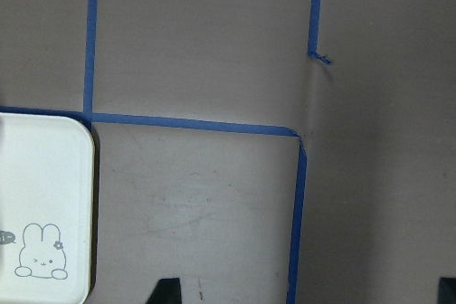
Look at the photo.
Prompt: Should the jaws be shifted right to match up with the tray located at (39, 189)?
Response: No.

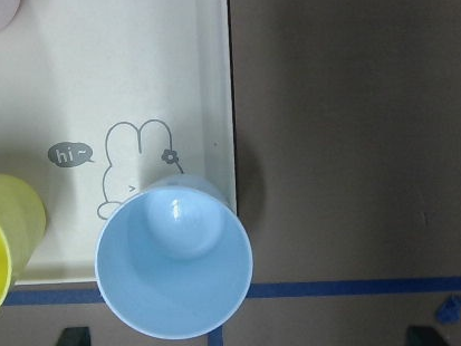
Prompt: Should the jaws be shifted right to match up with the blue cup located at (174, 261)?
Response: No.

